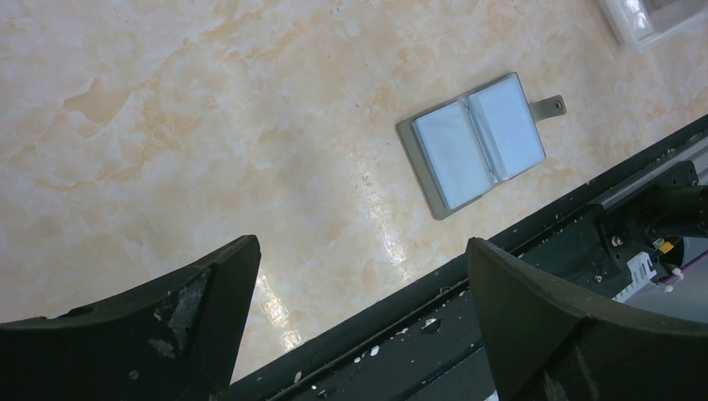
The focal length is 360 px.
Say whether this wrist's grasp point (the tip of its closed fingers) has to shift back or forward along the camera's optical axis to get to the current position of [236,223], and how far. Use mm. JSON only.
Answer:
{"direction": "forward", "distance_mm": 148}

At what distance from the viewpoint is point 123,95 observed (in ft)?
0.884

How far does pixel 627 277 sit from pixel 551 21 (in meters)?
0.330

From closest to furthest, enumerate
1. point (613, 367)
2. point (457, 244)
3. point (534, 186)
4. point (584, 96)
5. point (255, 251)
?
point (613, 367), point (255, 251), point (457, 244), point (534, 186), point (584, 96)

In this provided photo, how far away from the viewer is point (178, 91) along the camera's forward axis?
283 mm

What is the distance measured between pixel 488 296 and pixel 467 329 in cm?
27.9

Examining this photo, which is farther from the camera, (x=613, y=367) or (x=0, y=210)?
(x=0, y=210)

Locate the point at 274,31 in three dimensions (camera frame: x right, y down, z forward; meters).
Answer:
(-0.074, -0.145, 0.309)

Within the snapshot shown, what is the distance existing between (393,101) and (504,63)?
0.479ft

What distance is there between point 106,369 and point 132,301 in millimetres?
21

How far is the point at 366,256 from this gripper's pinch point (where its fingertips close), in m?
0.191

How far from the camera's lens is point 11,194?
0.246 metres

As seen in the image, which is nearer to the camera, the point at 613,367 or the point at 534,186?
the point at 613,367

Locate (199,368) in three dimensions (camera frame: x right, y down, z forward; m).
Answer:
(-0.044, 0.045, 0.097)

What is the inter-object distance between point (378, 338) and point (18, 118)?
1.087 ft

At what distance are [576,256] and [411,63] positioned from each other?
29.8 centimetres

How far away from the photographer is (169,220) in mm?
280

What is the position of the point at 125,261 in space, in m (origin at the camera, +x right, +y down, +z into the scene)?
(-0.177, 0.046, 0.269)

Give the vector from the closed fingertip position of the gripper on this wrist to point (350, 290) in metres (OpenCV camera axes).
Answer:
(-0.009, 0.063, 0.182)

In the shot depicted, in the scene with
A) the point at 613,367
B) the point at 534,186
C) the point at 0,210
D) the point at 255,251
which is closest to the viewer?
the point at 613,367

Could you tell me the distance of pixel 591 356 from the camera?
67 mm

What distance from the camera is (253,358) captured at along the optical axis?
302 mm

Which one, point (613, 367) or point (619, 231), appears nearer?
point (613, 367)

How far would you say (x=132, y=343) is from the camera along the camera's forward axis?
0.069 m

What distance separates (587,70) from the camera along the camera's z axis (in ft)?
1.439

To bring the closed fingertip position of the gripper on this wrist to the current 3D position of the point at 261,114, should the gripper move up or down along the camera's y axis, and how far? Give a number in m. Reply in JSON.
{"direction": "up", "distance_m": 0.092}

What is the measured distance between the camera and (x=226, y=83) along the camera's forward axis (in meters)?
0.295
